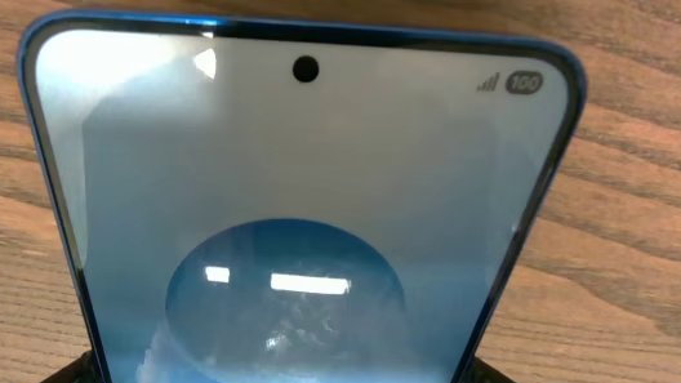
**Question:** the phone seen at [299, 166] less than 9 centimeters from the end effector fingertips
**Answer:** Yes

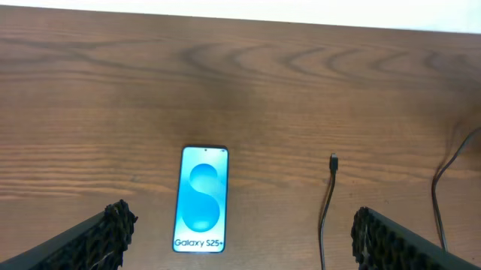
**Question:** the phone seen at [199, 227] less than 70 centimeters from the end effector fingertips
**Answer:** Yes

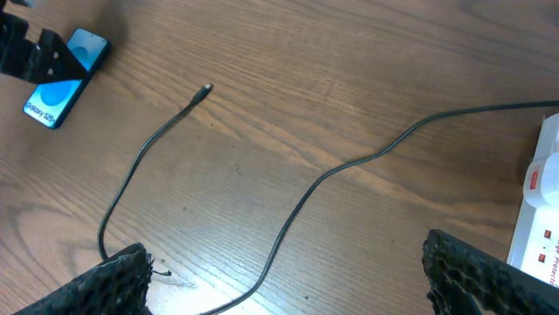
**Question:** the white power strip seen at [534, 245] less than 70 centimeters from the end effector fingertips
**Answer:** Yes

